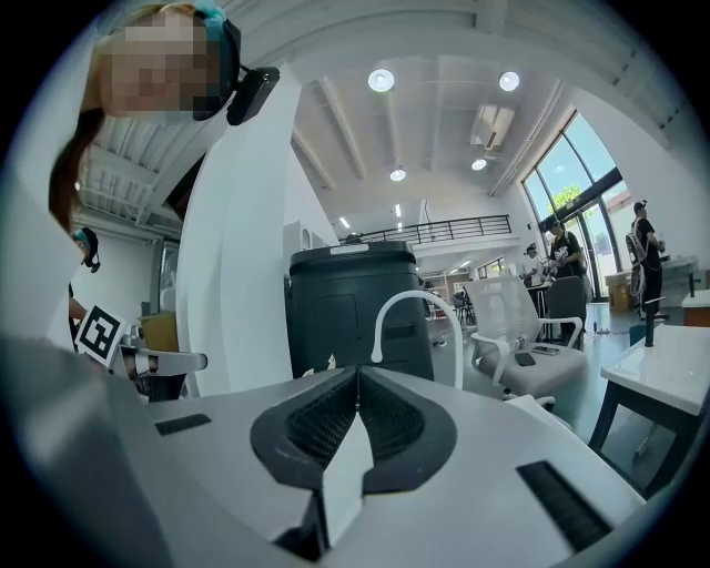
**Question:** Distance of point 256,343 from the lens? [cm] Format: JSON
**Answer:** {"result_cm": 42.1}

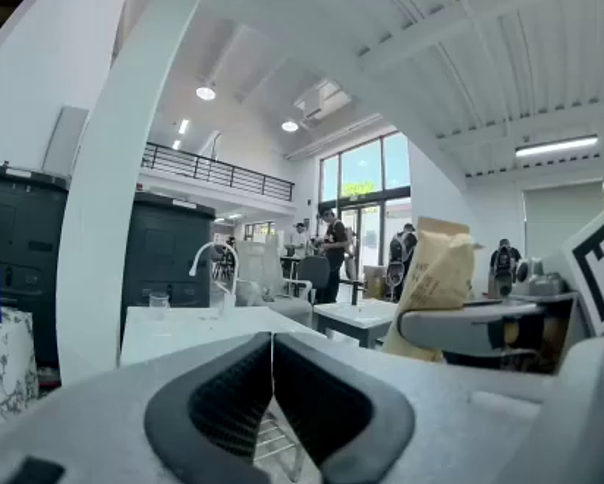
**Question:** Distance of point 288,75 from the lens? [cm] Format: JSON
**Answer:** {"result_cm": 469.4}

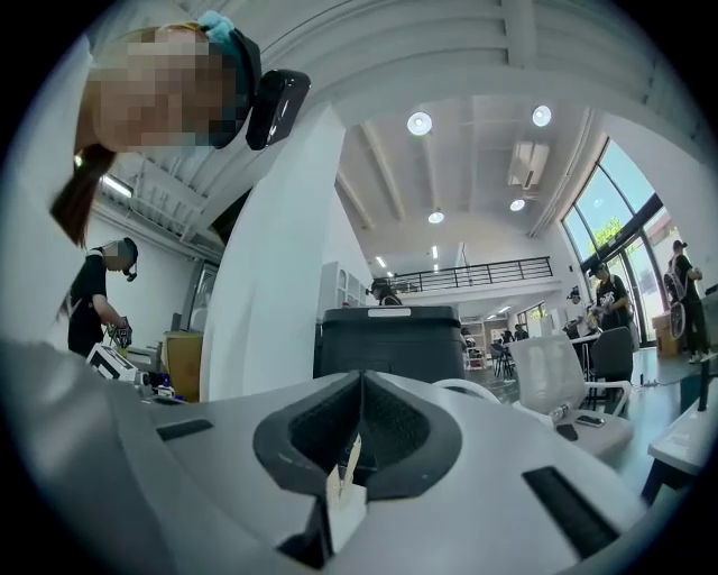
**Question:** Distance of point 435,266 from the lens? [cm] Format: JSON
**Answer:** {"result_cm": 570.9}

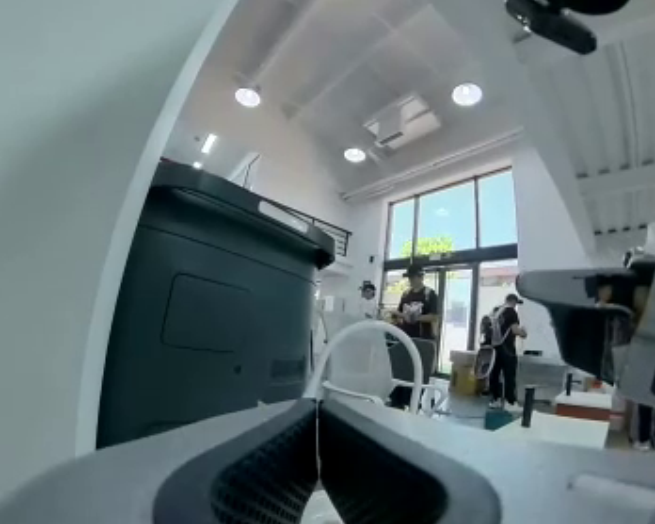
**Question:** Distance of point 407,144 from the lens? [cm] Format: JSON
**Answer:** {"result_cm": 601.5}

